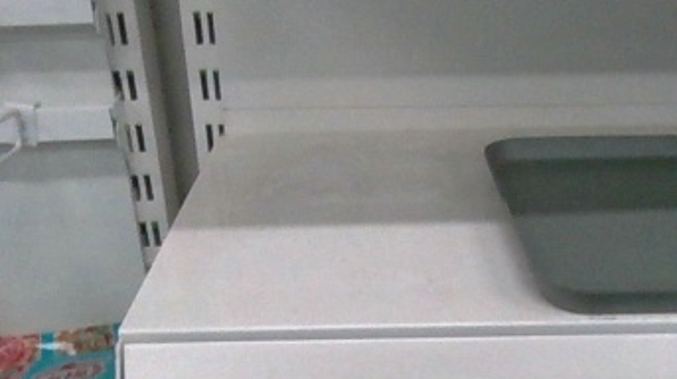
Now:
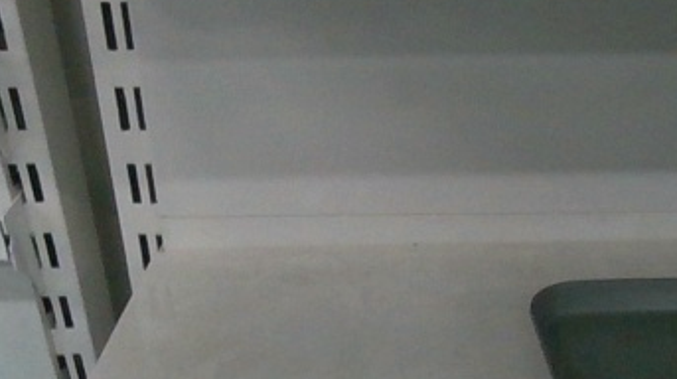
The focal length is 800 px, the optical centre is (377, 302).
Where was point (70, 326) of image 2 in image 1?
[150, 199]
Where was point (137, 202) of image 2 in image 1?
[206, 99]
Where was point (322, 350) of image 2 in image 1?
[343, 183]
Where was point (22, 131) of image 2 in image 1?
[125, 46]
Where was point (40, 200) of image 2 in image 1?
[134, 99]
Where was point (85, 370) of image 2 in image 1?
[160, 232]
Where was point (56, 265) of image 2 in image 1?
[143, 150]
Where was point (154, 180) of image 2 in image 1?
[219, 82]
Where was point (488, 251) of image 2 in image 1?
[461, 134]
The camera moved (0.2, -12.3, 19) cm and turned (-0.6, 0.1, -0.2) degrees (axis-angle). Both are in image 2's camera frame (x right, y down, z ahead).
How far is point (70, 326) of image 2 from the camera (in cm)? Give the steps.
In image 1: (150, 199)
Lens distortion: small
Without the rotation = (150, 199) rotated by (0.6, -0.1, 0.2) degrees = (149, 190)
Shift in y = 190 - 326 = -136 px
Pixels from centre = 190 - 302 = -112 px
Depth = (focal length · move down - pixels from centre · move ahead) / shift = (800 · (-12.3) - (-112) · 19) / (-136) = (-9840 - (-2128)) / (-136) = -7712 / (-136) = 56.7 cm
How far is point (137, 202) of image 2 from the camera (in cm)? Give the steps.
In image 1: (206, 99)
Lens distortion: small
Without the rotation = (206, 99) rotated by (0.6, -0.1, 0.2) degrees = (205, 89)
Shift in y = 89 - 202 = -113 px
Pixels from centre = 89 - 302 = -213 px
Depth = (focal length · move down - pixels from centre · move ahead) / shift = (800 · (-12.3) - (-213) · 19) / (-113) = (-9840 - (-4047)) / (-113) = -5793 / (-113) = 51.3 cm
